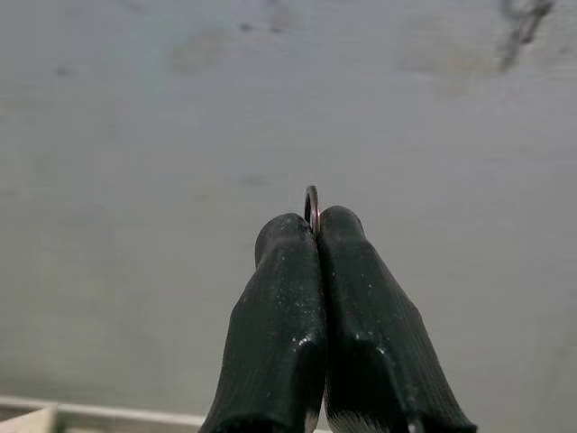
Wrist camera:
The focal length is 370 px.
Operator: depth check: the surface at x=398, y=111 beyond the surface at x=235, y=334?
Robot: Yes.
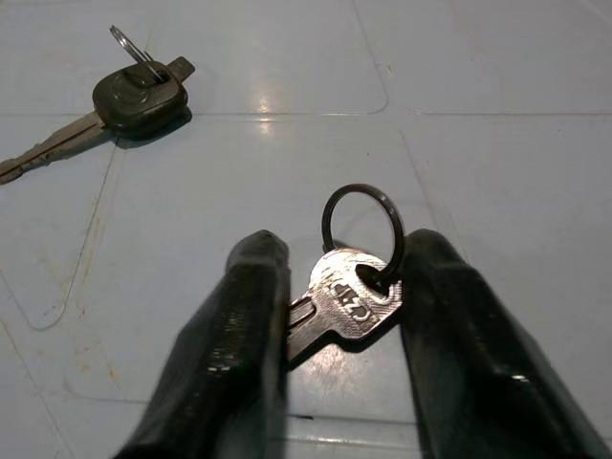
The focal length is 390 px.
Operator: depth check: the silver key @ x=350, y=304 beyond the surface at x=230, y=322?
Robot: Yes.
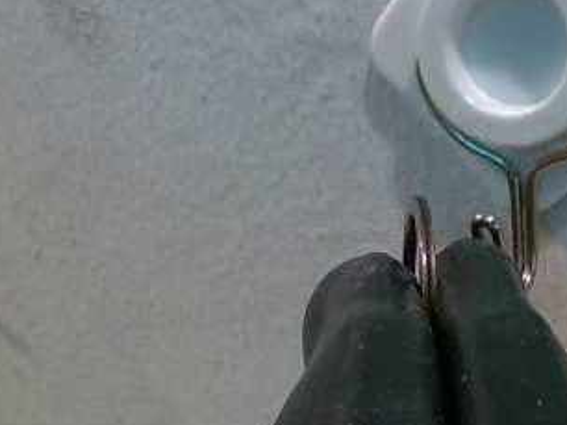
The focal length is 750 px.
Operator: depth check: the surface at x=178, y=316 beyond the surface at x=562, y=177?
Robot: Yes.
